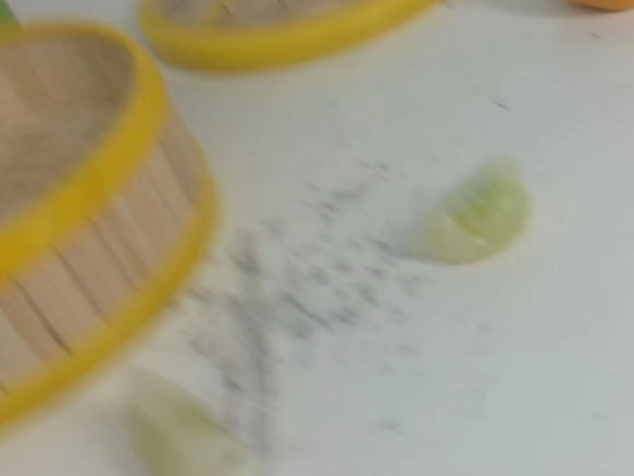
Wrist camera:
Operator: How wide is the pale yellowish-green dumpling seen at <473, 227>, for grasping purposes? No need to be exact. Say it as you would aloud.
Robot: Thirty millimetres
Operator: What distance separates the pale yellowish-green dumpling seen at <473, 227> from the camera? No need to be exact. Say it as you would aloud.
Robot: Three hundred eighty-two millimetres
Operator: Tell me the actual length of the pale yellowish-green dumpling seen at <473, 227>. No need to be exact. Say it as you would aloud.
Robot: Forty-seven millimetres
